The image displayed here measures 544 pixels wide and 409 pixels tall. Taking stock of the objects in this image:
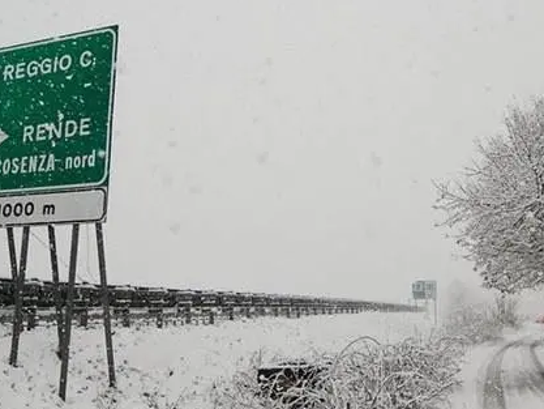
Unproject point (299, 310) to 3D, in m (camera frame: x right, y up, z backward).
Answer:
(1.69, -6.30, -29.84)

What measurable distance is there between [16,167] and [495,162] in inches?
469

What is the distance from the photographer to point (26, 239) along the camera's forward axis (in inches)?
382

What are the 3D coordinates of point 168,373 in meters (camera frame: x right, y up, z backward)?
(-2.30, -3.81, -11.56)

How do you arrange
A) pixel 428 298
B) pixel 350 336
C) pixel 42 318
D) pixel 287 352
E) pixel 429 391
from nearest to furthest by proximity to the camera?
pixel 429 391
pixel 42 318
pixel 287 352
pixel 350 336
pixel 428 298

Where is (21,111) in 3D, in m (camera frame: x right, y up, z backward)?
(-4.55, 1.69, -9.63)

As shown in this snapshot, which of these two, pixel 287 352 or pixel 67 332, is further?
pixel 287 352

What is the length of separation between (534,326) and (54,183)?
2210 inches

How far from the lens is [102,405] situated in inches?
351

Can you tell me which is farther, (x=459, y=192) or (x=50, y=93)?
(x=459, y=192)

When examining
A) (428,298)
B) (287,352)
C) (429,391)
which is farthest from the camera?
(428,298)

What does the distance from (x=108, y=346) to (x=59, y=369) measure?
1.14 meters

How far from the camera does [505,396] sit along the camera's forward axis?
10.8 m

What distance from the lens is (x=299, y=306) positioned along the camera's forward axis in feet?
101

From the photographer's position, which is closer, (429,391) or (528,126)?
(429,391)

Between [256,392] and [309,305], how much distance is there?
25.7m

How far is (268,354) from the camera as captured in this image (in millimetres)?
16324

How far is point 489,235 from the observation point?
511 inches

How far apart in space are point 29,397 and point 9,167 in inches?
156

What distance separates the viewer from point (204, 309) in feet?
63.6

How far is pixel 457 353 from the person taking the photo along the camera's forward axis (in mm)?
15598

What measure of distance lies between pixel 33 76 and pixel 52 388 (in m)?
5.64

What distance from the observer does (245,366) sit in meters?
13.6
